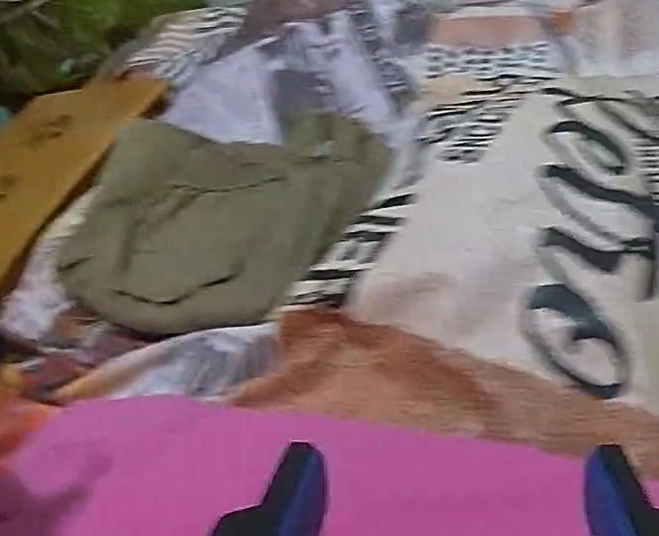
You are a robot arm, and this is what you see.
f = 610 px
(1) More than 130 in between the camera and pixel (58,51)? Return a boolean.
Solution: false
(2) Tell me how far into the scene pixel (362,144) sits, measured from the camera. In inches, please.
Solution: 18.1
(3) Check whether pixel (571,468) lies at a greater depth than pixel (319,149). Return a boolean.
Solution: false
